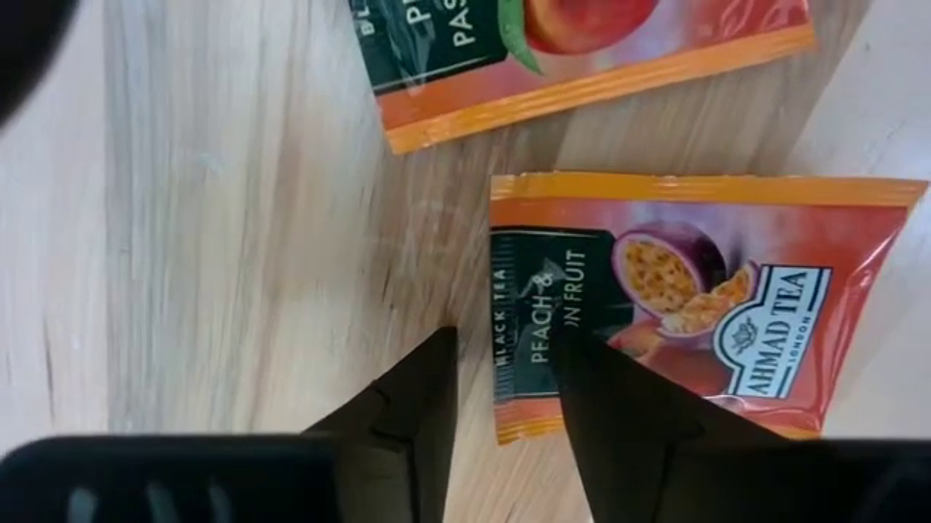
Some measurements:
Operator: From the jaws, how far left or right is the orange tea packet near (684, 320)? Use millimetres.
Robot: Lining my fingers up with the orange tea packet near (684, 320) takes a sideways move of 30 millimeters right.
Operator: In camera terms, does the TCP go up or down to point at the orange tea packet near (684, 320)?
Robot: Seen from the hand camera, aiming at the orange tea packet near (684, 320) calls for a shift up.
